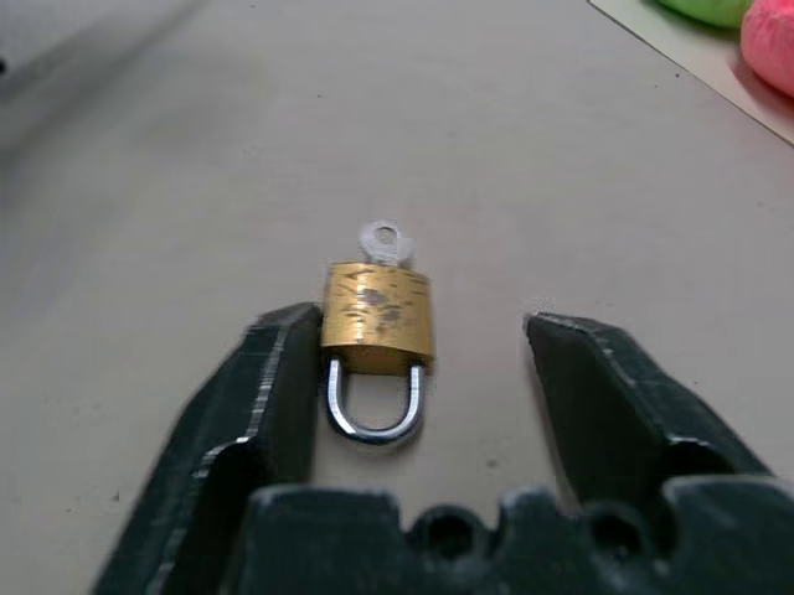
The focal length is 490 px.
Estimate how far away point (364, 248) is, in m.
0.127
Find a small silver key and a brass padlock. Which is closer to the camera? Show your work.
Small silver key: pixel (382, 242), depth ≈ 13.0 cm
Brass padlock: pixel (377, 311), depth ≈ 10.4 cm
Compare the depths: 10.4 < 13.0
Closer: brass padlock
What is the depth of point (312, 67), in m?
0.191
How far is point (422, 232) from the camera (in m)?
0.136
